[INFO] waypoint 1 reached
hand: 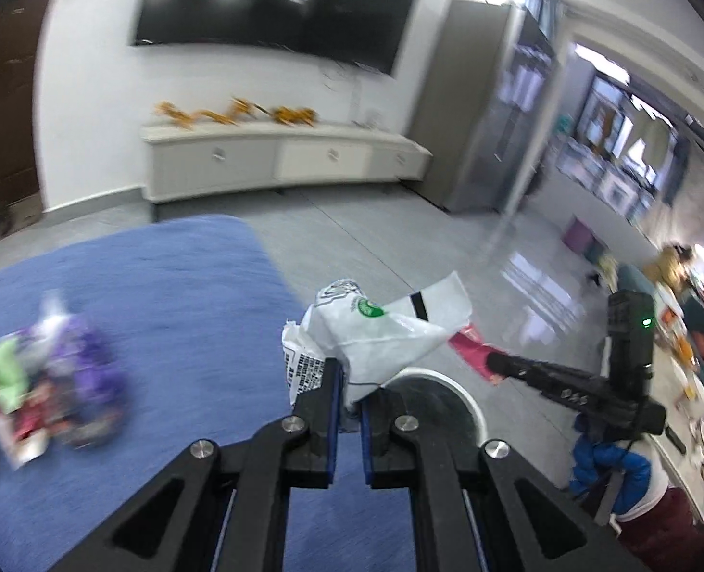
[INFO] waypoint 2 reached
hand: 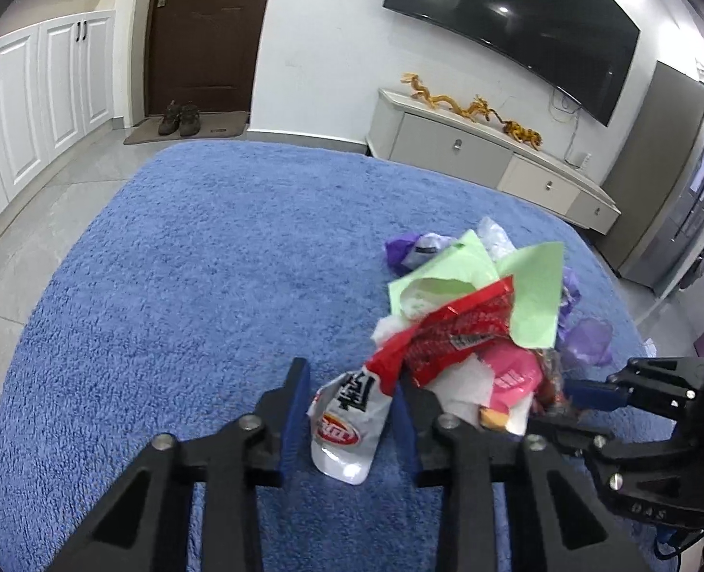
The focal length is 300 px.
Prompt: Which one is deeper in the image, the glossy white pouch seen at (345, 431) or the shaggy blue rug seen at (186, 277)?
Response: shaggy blue rug

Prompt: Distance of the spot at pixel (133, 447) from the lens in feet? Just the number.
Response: 0.3

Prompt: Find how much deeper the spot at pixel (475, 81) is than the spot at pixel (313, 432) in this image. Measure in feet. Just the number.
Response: 3.3

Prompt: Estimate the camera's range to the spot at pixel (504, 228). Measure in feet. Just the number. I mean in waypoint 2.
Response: 0.9

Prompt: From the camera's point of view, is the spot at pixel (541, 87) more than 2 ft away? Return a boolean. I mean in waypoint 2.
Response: True

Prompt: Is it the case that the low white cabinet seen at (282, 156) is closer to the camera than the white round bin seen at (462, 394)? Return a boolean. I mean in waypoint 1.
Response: False

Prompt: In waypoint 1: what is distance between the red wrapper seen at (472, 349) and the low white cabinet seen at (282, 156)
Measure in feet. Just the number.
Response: 4.5

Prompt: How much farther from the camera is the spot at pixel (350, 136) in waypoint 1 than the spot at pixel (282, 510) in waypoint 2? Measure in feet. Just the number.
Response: 4.6

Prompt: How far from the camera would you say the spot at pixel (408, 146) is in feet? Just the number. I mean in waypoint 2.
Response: 3.7

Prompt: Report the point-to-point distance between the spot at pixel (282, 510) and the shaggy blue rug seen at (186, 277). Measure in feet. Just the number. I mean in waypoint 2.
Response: 0.4

